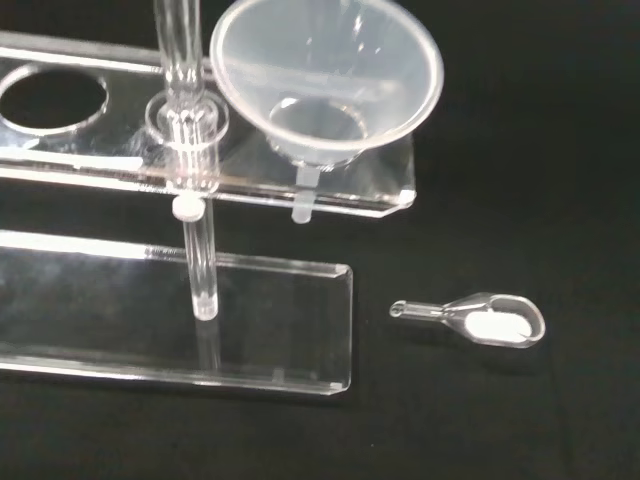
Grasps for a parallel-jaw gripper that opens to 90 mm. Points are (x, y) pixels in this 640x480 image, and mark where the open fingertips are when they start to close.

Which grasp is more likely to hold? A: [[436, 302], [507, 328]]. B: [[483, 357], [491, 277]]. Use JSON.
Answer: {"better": "B", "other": "slips"}

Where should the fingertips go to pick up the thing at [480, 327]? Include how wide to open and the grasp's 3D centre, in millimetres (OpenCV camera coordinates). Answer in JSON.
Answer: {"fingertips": [[486, 343], [490, 290]], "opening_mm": 44, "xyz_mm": [117, 53, 435]}

